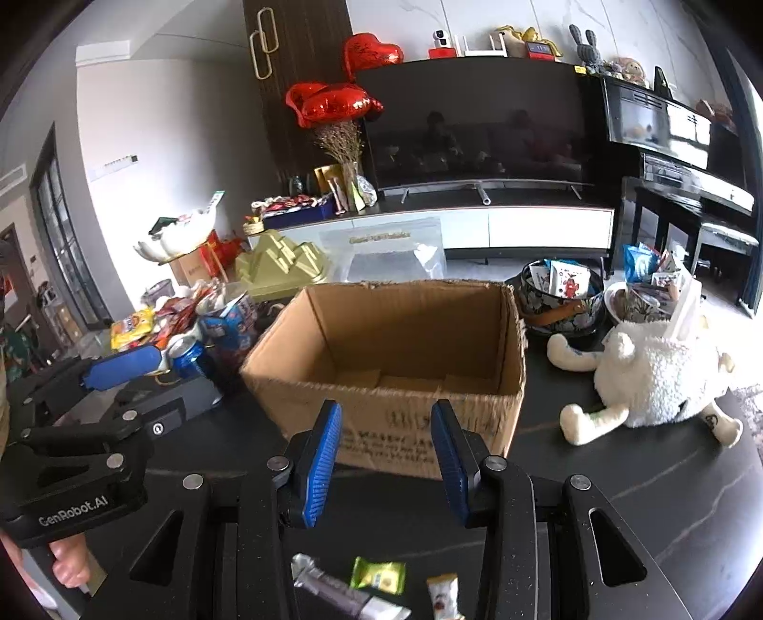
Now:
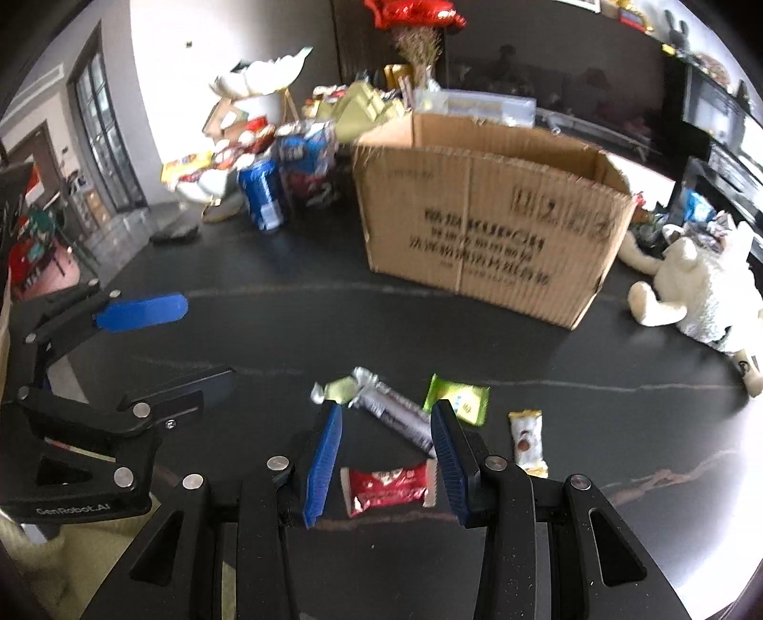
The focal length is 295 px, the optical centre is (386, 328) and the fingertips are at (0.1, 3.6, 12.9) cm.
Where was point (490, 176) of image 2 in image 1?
[361, 404]
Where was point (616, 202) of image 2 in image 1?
[496, 407]
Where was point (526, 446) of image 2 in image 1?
[441, 606]
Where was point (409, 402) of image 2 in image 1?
[339, 582]
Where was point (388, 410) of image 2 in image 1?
[322, 591]
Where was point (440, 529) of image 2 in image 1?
out of view
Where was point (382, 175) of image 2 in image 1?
[274, 400]
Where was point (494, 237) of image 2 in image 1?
[386, 441]
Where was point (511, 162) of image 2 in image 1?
[375, 392]
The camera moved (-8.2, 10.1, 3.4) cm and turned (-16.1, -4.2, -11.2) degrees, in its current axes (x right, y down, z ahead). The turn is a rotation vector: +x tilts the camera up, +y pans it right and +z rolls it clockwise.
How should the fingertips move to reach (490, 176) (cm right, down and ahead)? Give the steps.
Match in image 1: (361, 404)
Lens distortion: too large to triangulate
Depth by eye ≈ 18.1 cm
Right of the camera ≈ 7.5 cm
Down from the camera ≈ -10.9 cm
Offset = (right, down, depth) - fingertips = (7.5, -10.9, 18.1) - (0.1, 3.6, 12.9) = (7.4, -14.5, 5.2) cm
Between the fingers? no
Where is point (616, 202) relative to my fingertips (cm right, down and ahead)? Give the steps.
Match in image 1: (496, 407)
Lens distortion: too large to triangulate
Depth by eye ≈ 14.2 cm
Right of the camera ≈ 15.8 cm
Down from the camera ≈ -8.6 cm
Offset = (right, down, depth) - fingertips = (15.8, -8.6, 14.2) - (0.1, 3.6, 12.9) = (15.7, -12.2, 1.3) cm
Between the fingers? no
